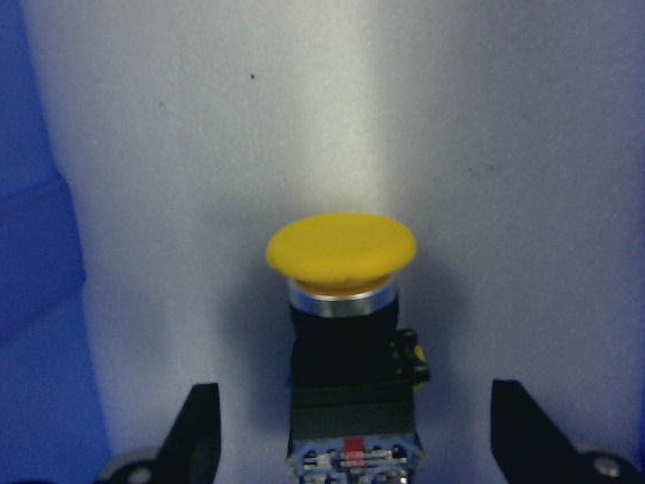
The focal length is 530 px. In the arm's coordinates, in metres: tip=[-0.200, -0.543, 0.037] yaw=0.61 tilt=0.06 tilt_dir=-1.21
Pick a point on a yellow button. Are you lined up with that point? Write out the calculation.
Yellow button: at (336, 250)
Going straight down, the gripper lands at: (353, 401)
Offset right in the image ≈ -0.005 m
Offset up in the image ≈ 0.051 m
Image right, in the arm's axes = (cos(yaw), sin(yaw)) = (cos(0.61), sin(0.61)) = (0.820, 0.573)
Image up, in the arm's axes = (-sin(yaw), cos(yaw)) = (-0.573, 0.820)
Move = offset right × image right + offset up × image up = -0.005 × (0.820, 0.573) + 0.051 × (-0.573, 0.820) = (-0.033, 0.039) m
Goal = tip + move = (-0.200, -0.543) + (-0.033, 0.039) = (-0.233, -0.504) m
Length of the move = √((-0.033)² + 0.039²) = 0.051 m
Lined up (within 0.02 m)? 0.051 ≥ 0.02, so no
